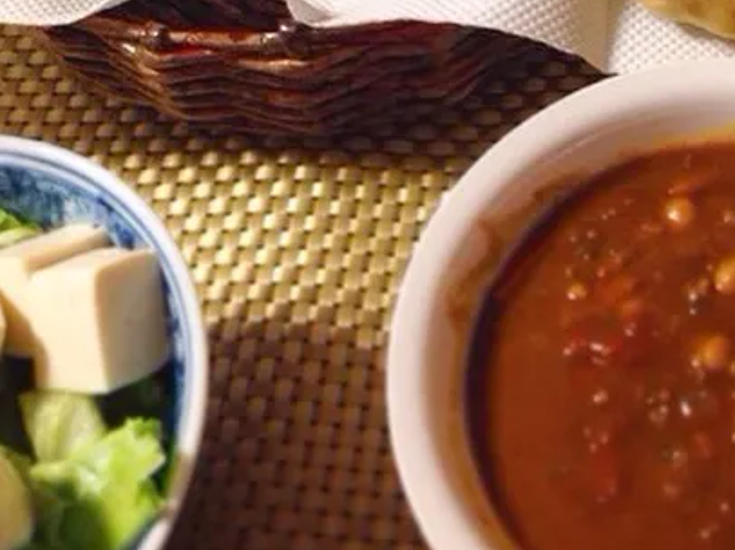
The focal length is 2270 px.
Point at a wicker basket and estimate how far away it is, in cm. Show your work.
Position in the image: (277, 62)
Edges: (49, 44), (545, 51)
Apparent span = sqrt((545 - 49)**2 + (51 - 44)**2) = 496 px
Real span ~ 13.4 cm
Distance = focal length * real span / apparent span = 2270 * 13.4 / 496 = 61.3 cm
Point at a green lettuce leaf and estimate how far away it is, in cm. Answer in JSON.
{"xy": [95, 507], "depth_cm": 51.5}
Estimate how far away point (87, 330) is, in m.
0.527
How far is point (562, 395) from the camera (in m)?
0.518
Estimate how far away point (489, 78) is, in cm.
63.6
